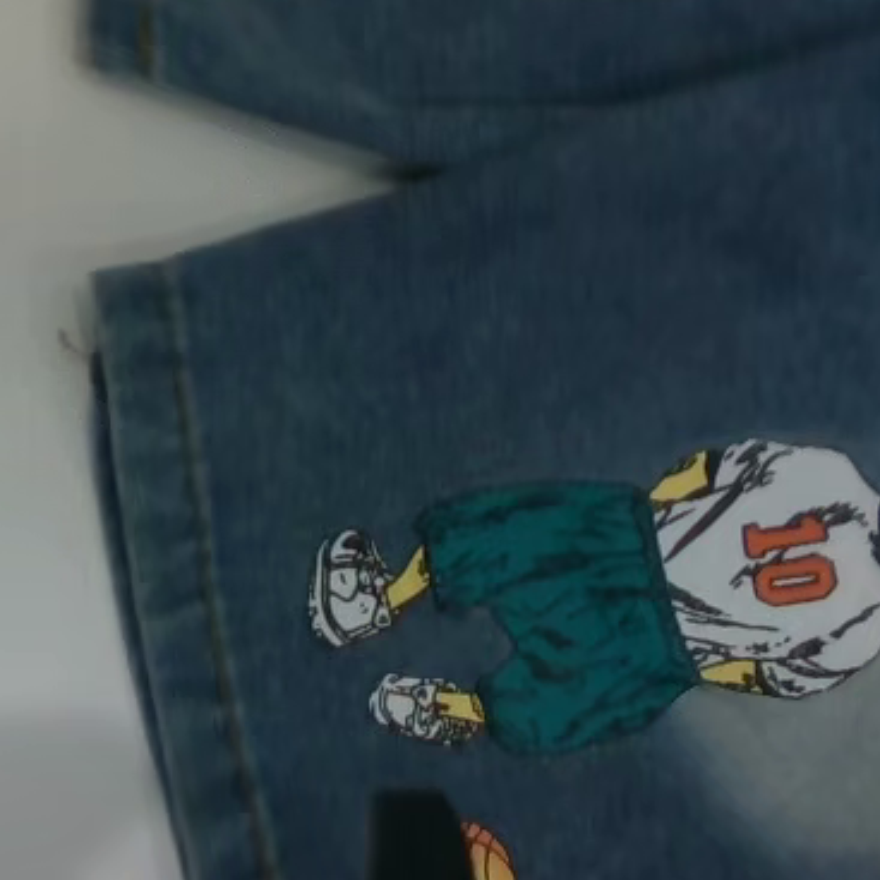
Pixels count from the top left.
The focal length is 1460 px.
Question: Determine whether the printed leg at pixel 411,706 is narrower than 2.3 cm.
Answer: yes

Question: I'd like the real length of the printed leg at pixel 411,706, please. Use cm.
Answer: 2.4 cm

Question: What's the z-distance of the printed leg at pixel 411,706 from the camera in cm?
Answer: 29.7 cm

